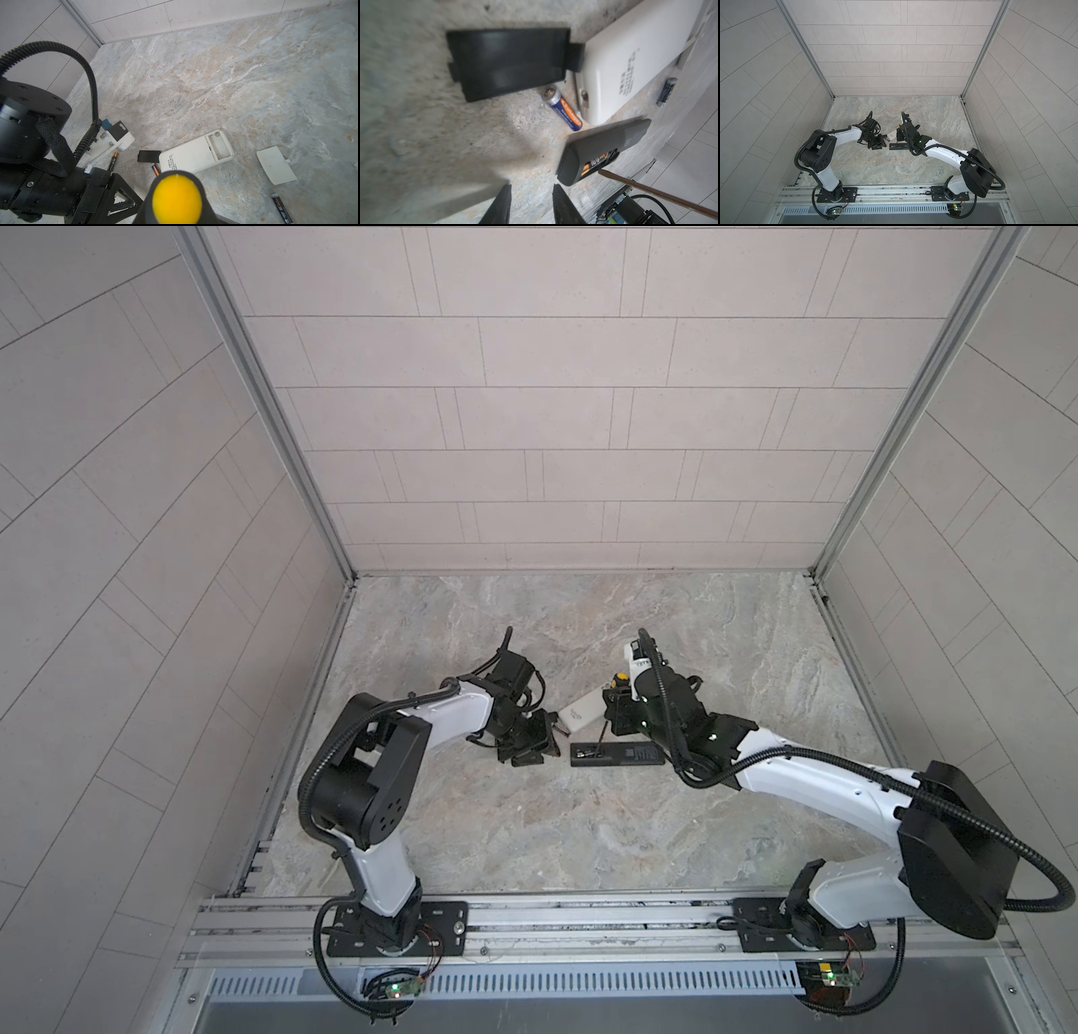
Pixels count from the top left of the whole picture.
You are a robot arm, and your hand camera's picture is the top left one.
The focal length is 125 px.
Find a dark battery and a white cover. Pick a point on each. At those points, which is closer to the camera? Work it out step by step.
Dark battery: at (281, 208), depth ≈ 17.0 cm
White cover: at (276, 165), depth ≈ 19.7 cm
Depths: 17.0 < 19.7
Answer: dark battery
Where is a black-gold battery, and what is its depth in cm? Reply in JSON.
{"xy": [113, 160], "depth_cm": 29.7}
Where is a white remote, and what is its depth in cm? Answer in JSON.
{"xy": [193, 155], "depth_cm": 23.0}
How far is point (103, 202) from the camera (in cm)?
15.8
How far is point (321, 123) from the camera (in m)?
0.202
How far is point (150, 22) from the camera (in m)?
0.485
